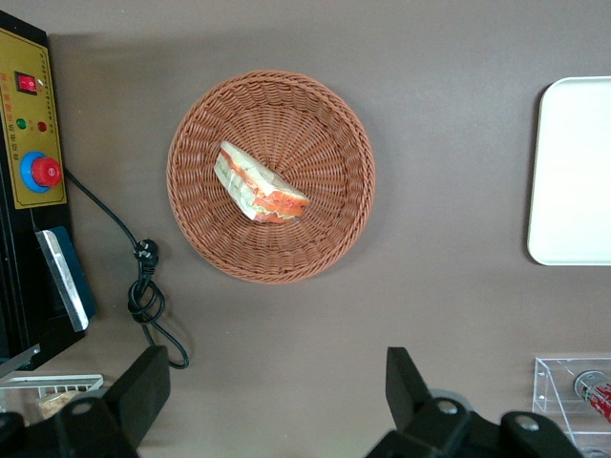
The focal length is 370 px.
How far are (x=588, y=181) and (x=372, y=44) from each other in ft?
1.203

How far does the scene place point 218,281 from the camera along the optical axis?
601mm

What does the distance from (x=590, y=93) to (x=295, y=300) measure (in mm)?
516

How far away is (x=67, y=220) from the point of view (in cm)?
58.9

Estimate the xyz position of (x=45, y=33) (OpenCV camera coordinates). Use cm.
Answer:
(-38.6, -29.4, 54.3)

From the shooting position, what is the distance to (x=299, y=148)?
21.17 inches

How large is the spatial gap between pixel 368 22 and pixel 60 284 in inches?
22.86

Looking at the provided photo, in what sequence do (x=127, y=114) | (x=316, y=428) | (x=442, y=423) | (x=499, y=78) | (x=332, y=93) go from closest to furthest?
(x=442, y=423) → (x=332, y=93) → (x=499, y=78) → (x=127, y=114) → (x=316, y=428)

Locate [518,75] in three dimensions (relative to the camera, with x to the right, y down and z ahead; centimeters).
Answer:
(29.4, -22.1, 51.3)

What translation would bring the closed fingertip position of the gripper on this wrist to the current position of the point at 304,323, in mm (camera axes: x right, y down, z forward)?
(6, 94, 439)

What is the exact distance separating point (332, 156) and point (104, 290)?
0.439 metres

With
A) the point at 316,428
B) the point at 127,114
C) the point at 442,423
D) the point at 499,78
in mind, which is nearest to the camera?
the point at 442,423

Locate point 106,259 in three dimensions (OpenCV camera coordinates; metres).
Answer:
(-0.333, 0.042, 0.609)

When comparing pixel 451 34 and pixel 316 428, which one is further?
pixel 316 428

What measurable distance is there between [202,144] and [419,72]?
1.075ft

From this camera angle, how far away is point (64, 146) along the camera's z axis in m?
0.581

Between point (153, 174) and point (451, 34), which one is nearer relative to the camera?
point (451, 34)

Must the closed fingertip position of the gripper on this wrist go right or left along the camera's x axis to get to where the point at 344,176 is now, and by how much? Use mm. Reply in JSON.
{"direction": "right", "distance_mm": 65}

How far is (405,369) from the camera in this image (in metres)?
0.125

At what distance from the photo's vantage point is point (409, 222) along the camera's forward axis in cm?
56.0

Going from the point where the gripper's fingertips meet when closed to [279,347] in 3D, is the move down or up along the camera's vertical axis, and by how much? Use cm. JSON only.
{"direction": "down", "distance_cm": 13.6}

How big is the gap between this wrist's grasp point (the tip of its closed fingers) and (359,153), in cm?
38.1

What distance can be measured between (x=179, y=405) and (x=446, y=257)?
517mm

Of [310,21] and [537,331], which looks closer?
[310,21]

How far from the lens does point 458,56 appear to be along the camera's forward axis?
515mm

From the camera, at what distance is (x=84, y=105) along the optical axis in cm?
56.7

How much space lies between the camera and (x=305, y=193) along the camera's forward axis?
0.549 meters
